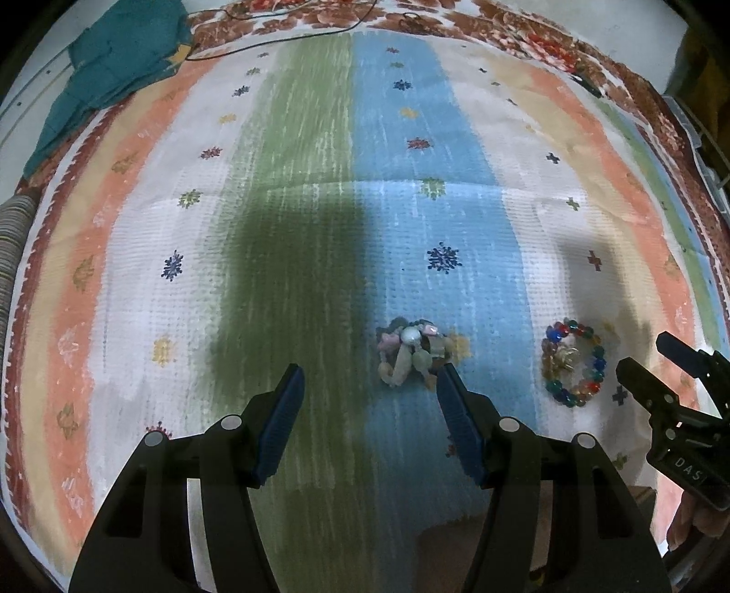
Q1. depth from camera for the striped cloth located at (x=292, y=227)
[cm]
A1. 17.6 cm

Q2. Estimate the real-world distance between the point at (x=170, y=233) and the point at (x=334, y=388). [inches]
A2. 6.4 in

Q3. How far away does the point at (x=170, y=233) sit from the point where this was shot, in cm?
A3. 16.7 cm

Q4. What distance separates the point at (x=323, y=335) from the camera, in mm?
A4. 154 mm

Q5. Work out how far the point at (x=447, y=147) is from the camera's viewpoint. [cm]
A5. 21.1 cm

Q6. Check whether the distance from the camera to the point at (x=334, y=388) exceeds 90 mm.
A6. yes

